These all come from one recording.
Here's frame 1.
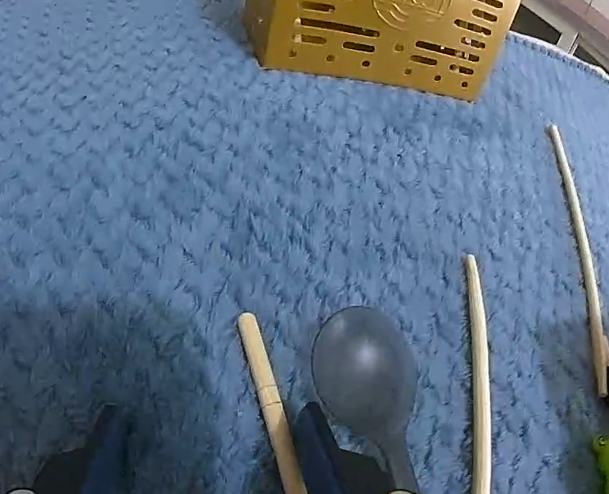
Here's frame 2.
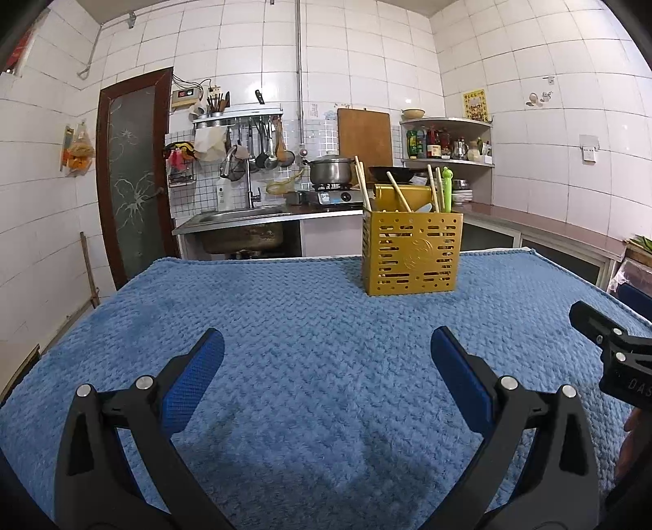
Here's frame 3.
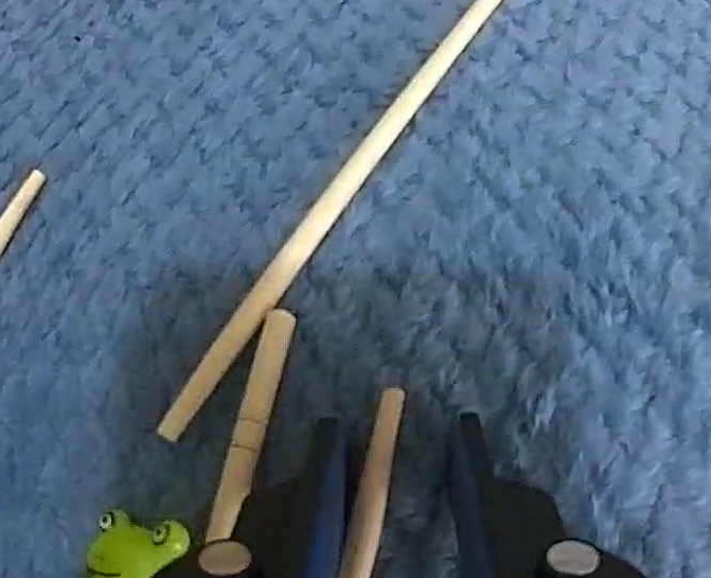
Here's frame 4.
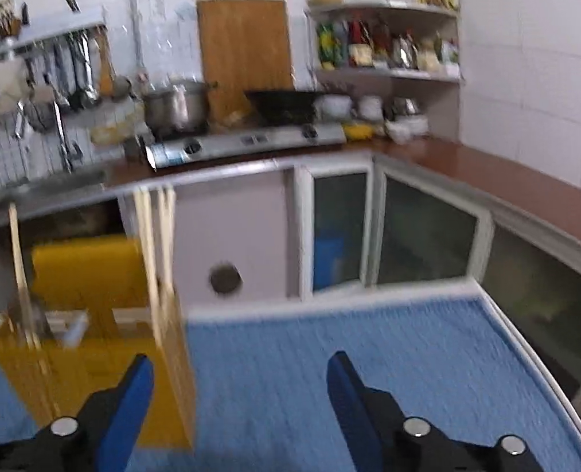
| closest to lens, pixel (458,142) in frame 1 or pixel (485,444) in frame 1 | pixel (485,444) in frame 1 |
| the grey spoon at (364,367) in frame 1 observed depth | 127 millimetres |
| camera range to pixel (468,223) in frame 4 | 936 millimetres |
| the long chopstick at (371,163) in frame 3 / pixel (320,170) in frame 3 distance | 13 millimetres |
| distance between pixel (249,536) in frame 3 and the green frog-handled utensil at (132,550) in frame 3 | 38 millimetres |
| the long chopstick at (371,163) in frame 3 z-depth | 156 millimetres |
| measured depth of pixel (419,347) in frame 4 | 373 millimetres |
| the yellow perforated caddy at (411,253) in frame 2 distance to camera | 361 millimetres |
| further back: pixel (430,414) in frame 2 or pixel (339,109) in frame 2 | pixel (339,109) in frame 2 |
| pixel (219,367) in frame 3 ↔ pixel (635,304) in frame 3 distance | 90 millimetres |
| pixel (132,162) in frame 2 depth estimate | 1281 millimetres |
